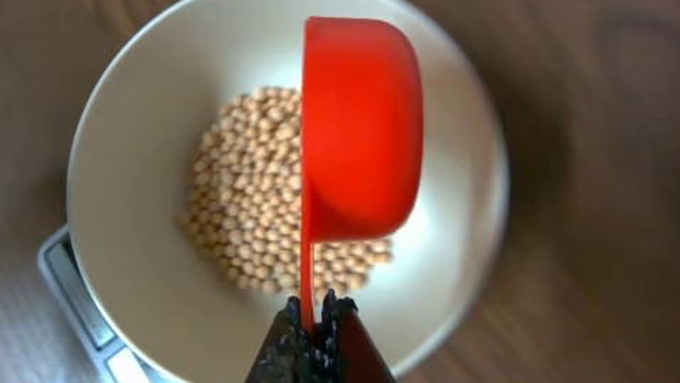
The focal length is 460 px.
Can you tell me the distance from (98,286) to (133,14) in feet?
0.68

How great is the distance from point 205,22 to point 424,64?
0.10 metres

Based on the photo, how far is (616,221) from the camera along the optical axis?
0.880 ft

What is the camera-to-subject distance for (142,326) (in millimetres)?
175

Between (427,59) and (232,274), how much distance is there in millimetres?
134

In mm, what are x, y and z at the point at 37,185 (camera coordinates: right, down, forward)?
(-196, -4, 283)

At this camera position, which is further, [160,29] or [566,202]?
[566,202]

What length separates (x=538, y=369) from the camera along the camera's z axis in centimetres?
25.8

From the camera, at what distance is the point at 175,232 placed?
22.7cm

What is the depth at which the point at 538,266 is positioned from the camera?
26.6 cm

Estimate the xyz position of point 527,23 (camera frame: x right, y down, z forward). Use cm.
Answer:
(11.3, -10.2, 28.7)

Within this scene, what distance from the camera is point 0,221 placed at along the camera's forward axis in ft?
0.92

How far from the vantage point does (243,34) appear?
211 mm

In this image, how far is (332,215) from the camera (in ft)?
0.35

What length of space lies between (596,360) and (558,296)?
3.7 centimetres

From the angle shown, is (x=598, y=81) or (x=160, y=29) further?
(x=598, y=81)

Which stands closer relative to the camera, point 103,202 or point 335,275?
point 103,202

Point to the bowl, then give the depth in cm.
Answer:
(135, 153), 20.4 cm
